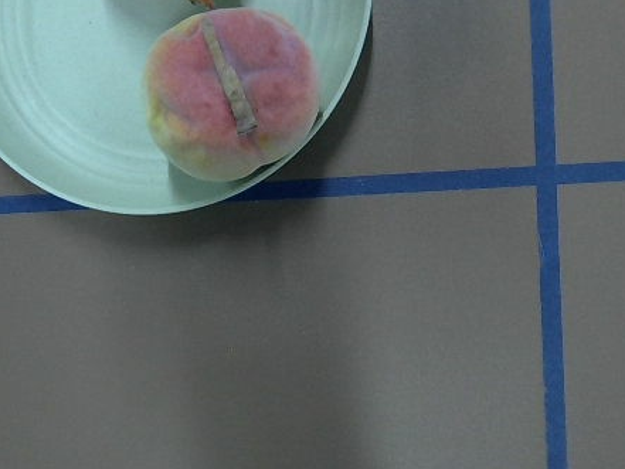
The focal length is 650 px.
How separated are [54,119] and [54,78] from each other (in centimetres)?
2.3

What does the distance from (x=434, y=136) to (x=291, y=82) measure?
3.81 inches

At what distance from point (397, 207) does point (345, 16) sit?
0.10 metres

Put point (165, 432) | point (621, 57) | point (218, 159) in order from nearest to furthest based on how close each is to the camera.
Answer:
point (218, 159) < point (621, 57) < point (165, 432)

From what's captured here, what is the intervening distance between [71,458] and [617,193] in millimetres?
328

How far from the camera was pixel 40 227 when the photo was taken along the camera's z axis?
364 millimetres

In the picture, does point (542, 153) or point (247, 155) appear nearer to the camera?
point (247, 155)

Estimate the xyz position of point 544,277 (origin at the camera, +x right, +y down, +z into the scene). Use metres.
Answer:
(0.119, 0.022, 0.342)

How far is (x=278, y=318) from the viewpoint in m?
0.35

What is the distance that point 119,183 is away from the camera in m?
0.34

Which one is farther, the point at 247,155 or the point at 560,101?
the point at 560,101

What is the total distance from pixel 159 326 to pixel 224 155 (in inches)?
4.83

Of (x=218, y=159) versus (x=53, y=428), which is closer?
(x=218, y=159)

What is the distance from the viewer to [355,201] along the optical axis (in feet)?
1.15

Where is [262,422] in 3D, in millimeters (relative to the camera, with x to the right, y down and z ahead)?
(-27, 103, 356)

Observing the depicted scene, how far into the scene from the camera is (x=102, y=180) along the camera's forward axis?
343mm

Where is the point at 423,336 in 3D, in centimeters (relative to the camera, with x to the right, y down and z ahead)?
(5.8, 5.4, 34.7)

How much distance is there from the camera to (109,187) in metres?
0.34

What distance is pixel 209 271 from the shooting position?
0.36 meters

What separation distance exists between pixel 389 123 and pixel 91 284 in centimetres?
18.6

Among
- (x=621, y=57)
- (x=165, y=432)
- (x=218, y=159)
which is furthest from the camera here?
(x=165, y=432)

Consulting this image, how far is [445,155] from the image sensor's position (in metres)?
0.34

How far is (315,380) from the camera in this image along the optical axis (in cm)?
35.3
